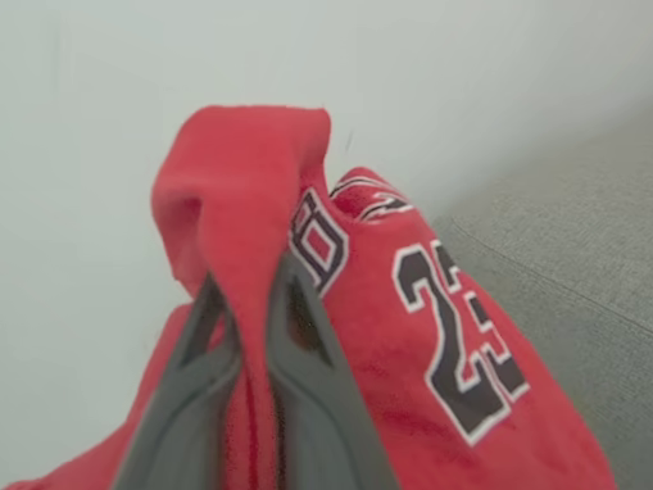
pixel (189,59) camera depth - 484 mm
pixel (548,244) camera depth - 487 mm
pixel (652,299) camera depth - 433 mm
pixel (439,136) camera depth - 698 mm
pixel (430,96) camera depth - 666 mm
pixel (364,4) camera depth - 568 mm
